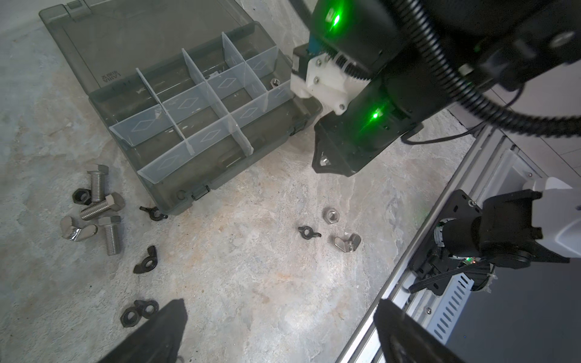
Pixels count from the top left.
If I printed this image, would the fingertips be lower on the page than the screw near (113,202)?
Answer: yes
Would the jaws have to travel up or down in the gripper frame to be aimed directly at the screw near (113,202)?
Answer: down
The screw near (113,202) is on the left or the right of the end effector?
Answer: left
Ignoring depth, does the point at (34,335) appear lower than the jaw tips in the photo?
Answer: yes
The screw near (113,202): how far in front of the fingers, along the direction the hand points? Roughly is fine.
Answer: 0.19 m
